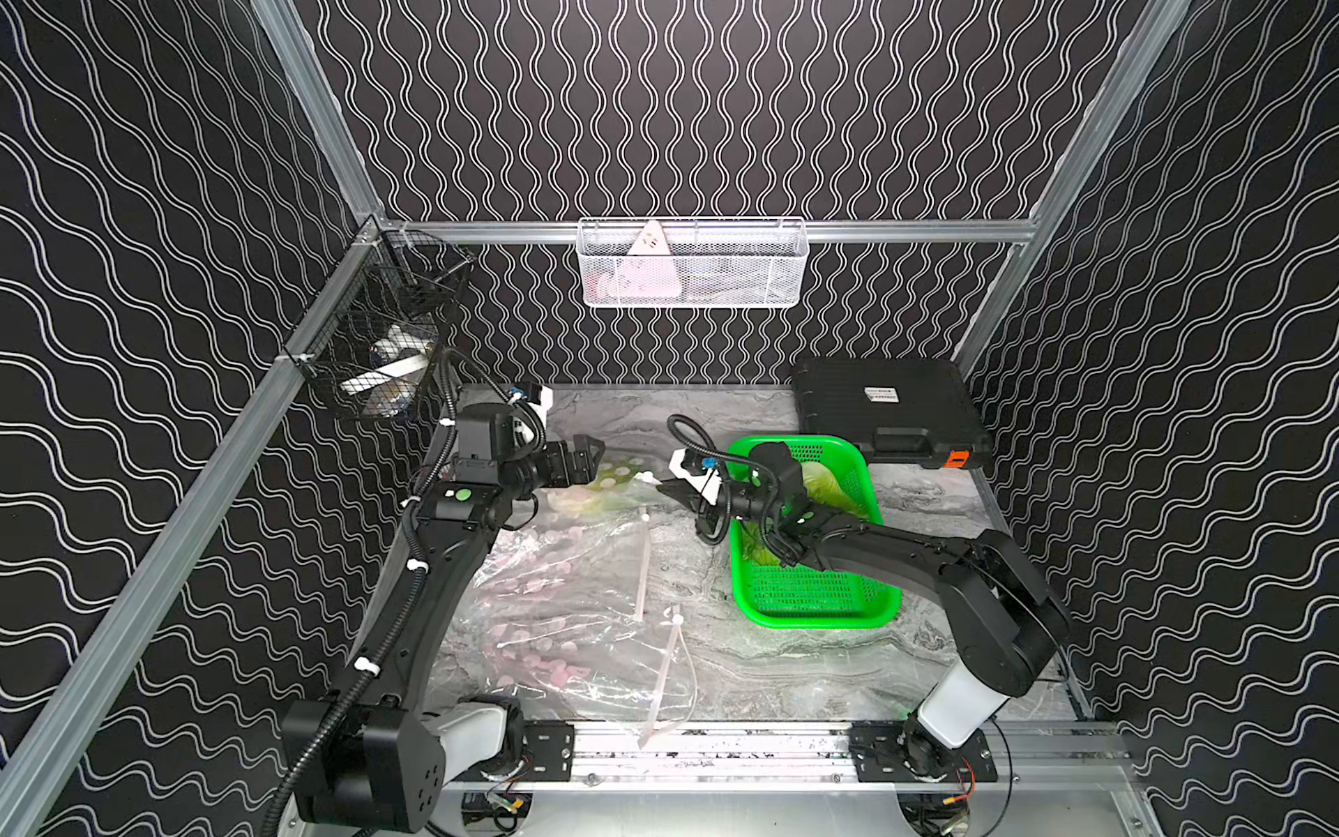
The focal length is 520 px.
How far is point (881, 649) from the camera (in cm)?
85.4
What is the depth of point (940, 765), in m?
0.667
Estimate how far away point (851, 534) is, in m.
0.617
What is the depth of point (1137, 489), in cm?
73.9
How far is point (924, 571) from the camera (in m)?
0.514
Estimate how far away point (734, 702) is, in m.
0.806
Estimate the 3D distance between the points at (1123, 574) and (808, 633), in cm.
46.4
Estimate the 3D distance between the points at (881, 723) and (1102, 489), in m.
0.495
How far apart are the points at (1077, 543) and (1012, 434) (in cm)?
25.2
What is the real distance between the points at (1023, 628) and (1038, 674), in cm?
3.9
